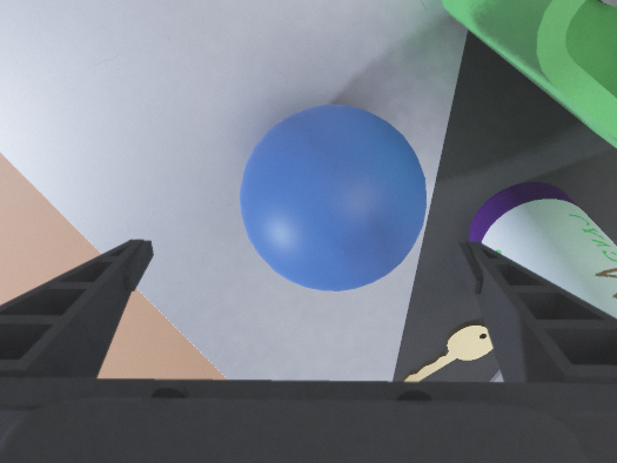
> Is the gripper currently to the right of the key @ (460, 347), so that it must move left?
no
> How far forward, along the gripper's axis, is the bin @ (616, 45) from the tips of the jaws? A rough figure will do. Write numbers in words.
nine centimetres
> What is the projected distance from the fingertips to the key @ (460, 347) along the approach direction? A rough figure will do. Write numbers in words.
nine centimetres
> Work out how far the ball @ (333, 198) is from the camera's viewpoint. A rough figure will do. Write numbers in words.
fifteen centimetres
